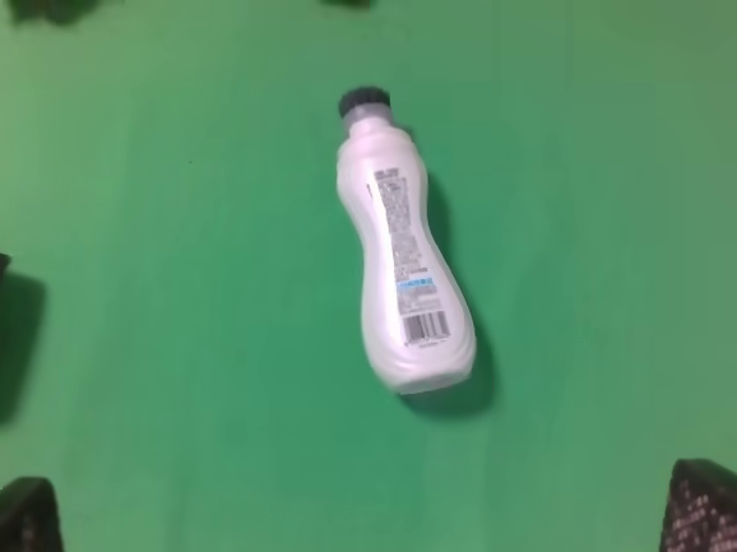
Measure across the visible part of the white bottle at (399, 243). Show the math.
Actual size ≈ 14.5 cm
Edge pixels: (369, 88), (429, 389)
Size in the image = √((429 - 369)² + (389 - 88)²) = 307 px
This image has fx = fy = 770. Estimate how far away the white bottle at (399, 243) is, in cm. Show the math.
Depth = focal length × actual size / size in the image = 770 × 14.5 / 307 = 36.4 cm
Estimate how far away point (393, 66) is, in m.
0.408
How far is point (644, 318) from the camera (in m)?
0.368
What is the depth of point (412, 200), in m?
0.348
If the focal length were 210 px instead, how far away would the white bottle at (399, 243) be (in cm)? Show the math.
Depth = focal length × actual size / size in the image = 210 × 14.5 / 307 = 9.9 cm
